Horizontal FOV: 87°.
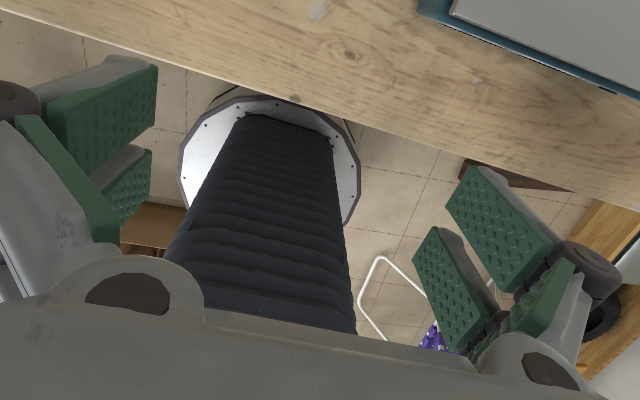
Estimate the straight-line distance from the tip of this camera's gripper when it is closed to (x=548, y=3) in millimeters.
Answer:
212

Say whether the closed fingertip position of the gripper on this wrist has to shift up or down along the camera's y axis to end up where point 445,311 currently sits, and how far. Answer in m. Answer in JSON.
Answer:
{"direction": "down", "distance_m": 0.047}

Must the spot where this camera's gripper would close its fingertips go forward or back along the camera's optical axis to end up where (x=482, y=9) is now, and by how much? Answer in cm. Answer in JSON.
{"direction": "forward", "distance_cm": 8.9}

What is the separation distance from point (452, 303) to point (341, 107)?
246 millimetres

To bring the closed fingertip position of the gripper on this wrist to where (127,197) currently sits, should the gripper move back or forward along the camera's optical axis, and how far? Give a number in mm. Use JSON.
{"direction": "back", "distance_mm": 19}

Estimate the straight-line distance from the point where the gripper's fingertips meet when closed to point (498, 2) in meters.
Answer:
0.189

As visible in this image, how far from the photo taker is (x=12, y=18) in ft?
3.409

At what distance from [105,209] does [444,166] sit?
4.660 ft

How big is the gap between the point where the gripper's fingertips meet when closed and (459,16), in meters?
0.173

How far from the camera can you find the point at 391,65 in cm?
30.7

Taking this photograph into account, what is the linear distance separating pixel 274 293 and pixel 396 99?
0.288m

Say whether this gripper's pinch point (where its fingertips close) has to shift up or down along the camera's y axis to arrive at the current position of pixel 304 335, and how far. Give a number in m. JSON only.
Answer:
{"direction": "down", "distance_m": 0.026}

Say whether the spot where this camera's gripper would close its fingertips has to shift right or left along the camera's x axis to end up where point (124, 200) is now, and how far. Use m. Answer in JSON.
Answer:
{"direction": "left", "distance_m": 0.057}

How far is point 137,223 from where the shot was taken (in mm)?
1284

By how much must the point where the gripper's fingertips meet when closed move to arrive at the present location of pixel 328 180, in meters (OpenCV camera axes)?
(0.025, -0.038, 0.660)

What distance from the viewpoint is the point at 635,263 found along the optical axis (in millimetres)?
1461

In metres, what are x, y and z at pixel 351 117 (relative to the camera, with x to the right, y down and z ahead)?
(0.031, -0.081, 0.332)

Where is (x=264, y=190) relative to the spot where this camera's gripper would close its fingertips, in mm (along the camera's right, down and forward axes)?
(-100, -10, 507)

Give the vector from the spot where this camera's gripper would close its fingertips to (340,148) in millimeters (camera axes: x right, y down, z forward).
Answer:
(67, -148, 895)

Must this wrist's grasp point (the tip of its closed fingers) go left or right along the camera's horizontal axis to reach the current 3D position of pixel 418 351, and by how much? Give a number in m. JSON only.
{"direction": "right", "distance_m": 0.019}
